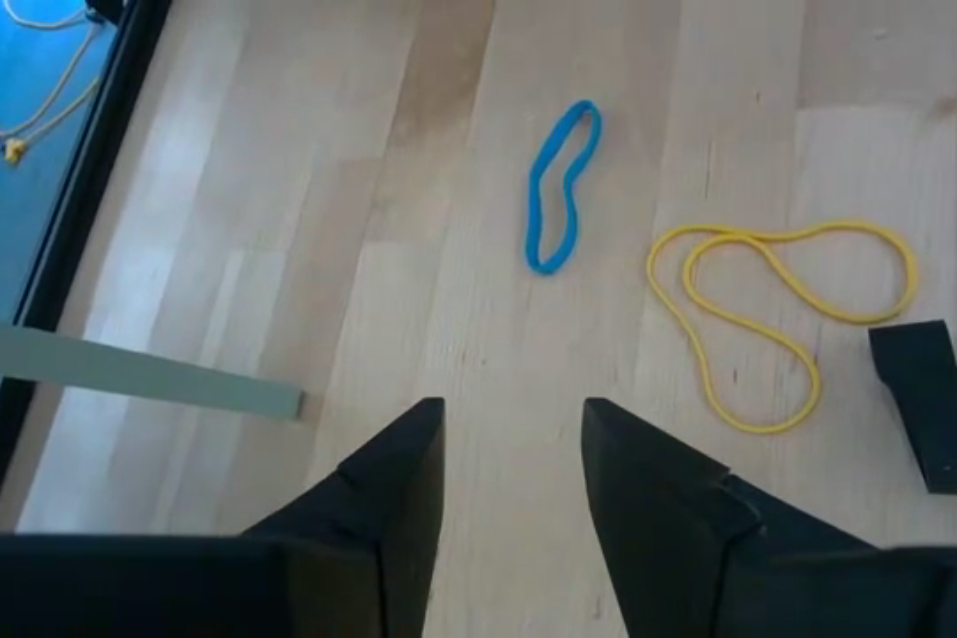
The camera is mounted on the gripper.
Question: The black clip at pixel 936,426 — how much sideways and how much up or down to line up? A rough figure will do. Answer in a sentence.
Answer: Move 122 mm to the right and 25 mm down to align with the black clip at pixel 936,426.

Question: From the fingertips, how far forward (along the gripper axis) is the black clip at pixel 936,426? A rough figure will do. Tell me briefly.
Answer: The black clip at pixel 936,426: 42 mm.

